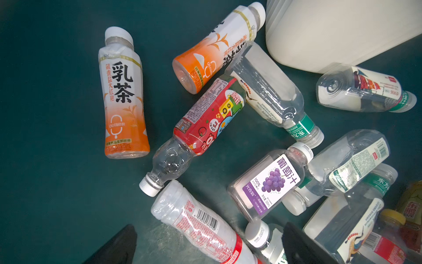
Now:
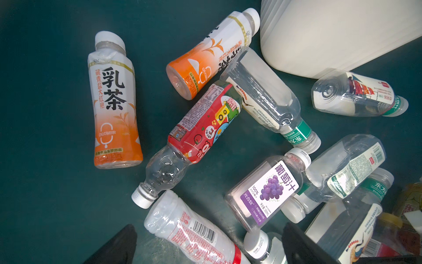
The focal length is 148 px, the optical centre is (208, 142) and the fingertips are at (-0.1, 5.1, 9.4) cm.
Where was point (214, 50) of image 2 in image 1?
[219, 45]
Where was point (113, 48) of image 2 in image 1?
[122, 44]
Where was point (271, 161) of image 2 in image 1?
[273, 155]
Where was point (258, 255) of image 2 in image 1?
[258, 244]
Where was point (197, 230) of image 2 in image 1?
[200, 217]
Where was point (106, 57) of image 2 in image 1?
[116, 51]
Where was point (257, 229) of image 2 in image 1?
[258, 219]
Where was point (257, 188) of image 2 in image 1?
[259, 180]
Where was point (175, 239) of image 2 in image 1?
[180, 225]
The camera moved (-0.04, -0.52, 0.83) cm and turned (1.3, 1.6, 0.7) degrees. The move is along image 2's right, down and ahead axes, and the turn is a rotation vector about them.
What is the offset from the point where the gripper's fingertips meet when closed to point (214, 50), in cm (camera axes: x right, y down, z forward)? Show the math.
Match in image 1: (219, 45)
Lens distortion: small
With the camera's turn undone = (219, 45) rotated by (-1.3, -1.6, -0.7) degrees = (214, 50)
Parallax in x = 214 − 214 = 0 px, too small to triangulate
Depth ≈ 22.8 cm
Right of the camera ≈ 1.0 cm
Down from the camera ≈ -13.3 cm
Offset = (right, down, depth) − fingertips = (1.0, -13.3, 22.8) − (-0.1, 5.1, 9.4) = (1.1, -18.4, 13.4) cm
Between the fingers? no
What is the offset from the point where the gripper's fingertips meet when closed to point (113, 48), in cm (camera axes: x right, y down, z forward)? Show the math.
Match in image 1: (122, 44)
Lens distortion: small
With the camera's turn undone = (122, 44) rotated by (-1.3, -1.6, -0.7) degrees = (117, 48)
Parallax in x = 117 − 113 = 4 px, too small to triangulate
Depth ≈ 21.5 cm
Right of the camera ≈ -13.7 cm
Down from the camera ≈ -12.8 cm
Offset = (right, down, depth) − fingertips = (-13.7, -12.8, 21.5) − (-0.1, 5.1, 9.4) = (-13.6, -17.9, 12.1) cm
Between the fingers? no
